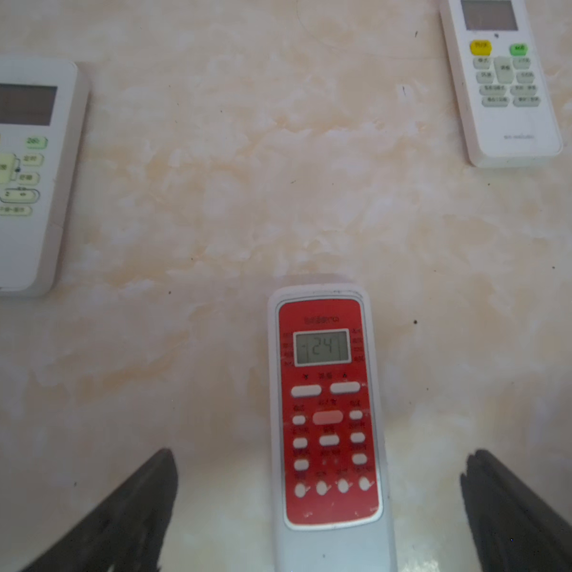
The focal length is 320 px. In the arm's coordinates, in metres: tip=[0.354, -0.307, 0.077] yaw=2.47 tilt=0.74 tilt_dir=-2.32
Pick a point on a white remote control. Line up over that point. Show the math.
White remote control: pixel (501, 88)
Going straight down, the gripper lands at: (308, 437)
Offset right in the image ~ 0.120 m
Offset up in the image ~ 0.188 m
Image right, in the arm's axes = (cos(yaw), sin(yaw)) = (cos(2.47), sin(2.47)) = (-0.783, 0.622)
Image up, in the arm's axes = (-sin(yaw), cos(yaw)) = (-0.622, -0.783)
Move = offset right * image right + offset up * image up = 0.120 * (-0.783, 0.622) + 0.188 * (-0.622, -0.783) = (-0.211, -0.073) m
Target = tip + move = (0.354, -0.307) + (-0.211, -0.073) = (0.143, -0.380) m
Length of the move = sqrt((-0.211)**2 + (-0.073)**2) = 0.223 m
Lined up before moving (within 0.02 m)? 0.223 >= 0.02, so no
